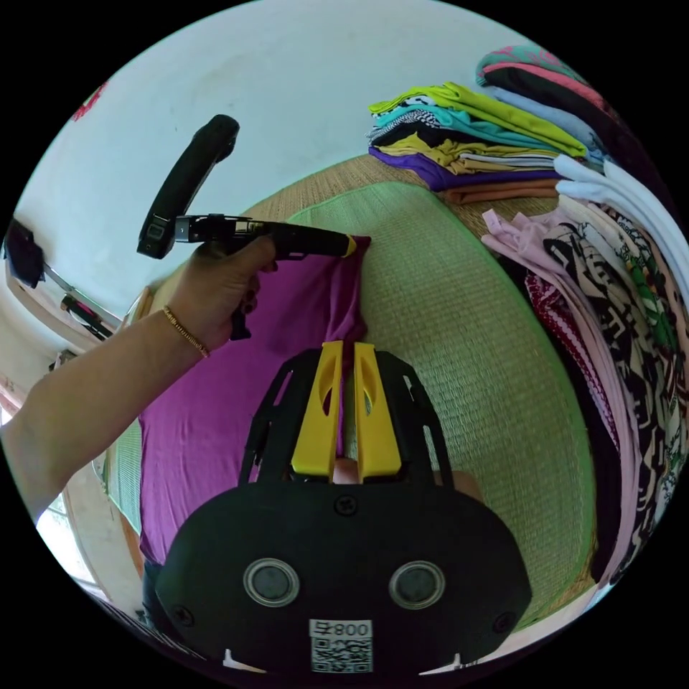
Prompt: Does the gap between the lens and pixel (281, 448) exceed 4 centimeters?
Response: yes

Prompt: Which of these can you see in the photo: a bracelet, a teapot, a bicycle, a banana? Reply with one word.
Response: Bracelet

Prompt: Which is the more distant of pixel (500, 272) and the shirt seen at (215, 402)?
Response: the shirt seen at (215, 402)

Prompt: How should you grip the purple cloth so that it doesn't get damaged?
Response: Pinch its edge gently, without yanking.

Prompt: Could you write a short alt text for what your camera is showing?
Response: Two grippers work on a piece of cloth laid on a woven mat, with piles of folded fabric nearby.

